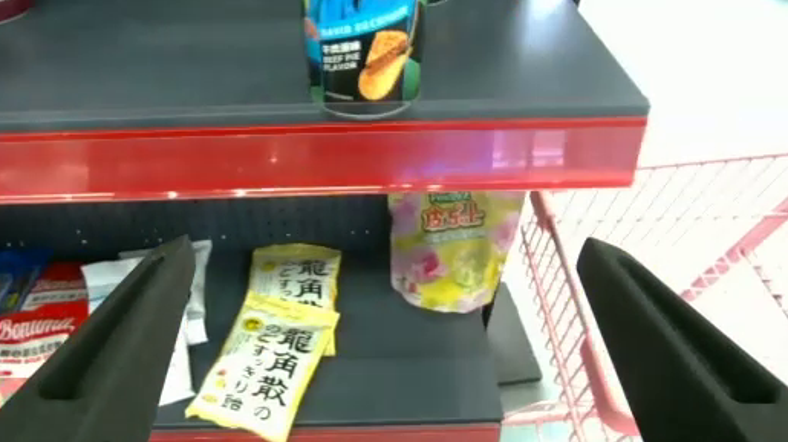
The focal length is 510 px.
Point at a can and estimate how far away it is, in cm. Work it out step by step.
Pixel: (366, 28)
Opposite edges: (308, 57), (421, 57)
Span in the image = 421 − 308 = 113 px
Physical span ≈ 5.8 cm
Distance = focal length × physical span / span in the image = 510 × 5.8 / 113 = 26.2 cm
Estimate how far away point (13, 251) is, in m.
0.760
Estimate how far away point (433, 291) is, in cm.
67.4
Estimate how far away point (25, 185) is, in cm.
29.6
